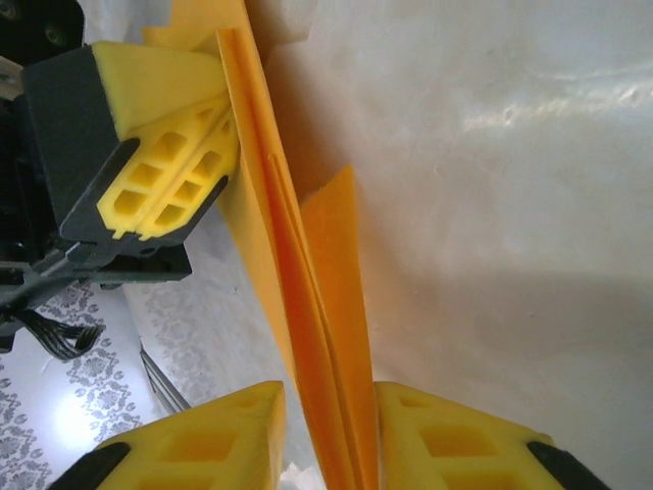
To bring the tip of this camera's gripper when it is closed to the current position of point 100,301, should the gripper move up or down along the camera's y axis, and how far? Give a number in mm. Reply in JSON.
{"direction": "down", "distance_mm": 45}

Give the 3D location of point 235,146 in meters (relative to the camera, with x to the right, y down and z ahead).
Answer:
(-0.031, -0.035, 0.138)

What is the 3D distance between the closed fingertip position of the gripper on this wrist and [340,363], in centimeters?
0.9

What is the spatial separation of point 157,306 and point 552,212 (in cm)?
40.0

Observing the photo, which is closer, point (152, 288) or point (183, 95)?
point (183, 95)

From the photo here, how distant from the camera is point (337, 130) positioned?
0.107m

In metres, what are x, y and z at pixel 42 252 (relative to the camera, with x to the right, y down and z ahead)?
(-0.092, 0.001, 0.128)

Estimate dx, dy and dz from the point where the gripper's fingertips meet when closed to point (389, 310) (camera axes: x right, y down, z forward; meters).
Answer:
(0.017, -0.018, 0.021)

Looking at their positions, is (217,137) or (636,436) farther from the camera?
(217,137)

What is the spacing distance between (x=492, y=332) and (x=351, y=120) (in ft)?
0.199

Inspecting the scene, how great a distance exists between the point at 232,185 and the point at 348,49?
7.9 cm

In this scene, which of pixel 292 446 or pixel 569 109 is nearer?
pixel 569 109

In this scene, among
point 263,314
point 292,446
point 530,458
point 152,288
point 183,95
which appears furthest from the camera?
point 152,288

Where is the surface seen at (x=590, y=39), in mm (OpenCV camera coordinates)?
(38, -30, 58)

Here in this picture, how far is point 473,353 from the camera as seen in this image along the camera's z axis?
9.4cm

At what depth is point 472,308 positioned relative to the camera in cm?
9.0

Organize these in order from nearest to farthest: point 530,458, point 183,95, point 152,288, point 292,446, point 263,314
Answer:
point 530,458 < point 183,95 < point 263,314 < point 292,446 < point 152,288

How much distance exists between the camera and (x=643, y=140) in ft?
0.185

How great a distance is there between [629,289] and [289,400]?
163mm

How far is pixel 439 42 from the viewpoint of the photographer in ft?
0.250

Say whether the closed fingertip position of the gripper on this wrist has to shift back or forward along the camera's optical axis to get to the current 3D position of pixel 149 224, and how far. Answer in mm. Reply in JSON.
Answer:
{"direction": "forward", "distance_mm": 43}

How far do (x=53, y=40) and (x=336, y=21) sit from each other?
5.61 inches

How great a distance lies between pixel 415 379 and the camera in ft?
0.374

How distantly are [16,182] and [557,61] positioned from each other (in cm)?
15.3

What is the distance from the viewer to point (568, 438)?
0.266 ft

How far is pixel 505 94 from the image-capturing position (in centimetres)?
7.0

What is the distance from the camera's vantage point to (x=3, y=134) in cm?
12.9
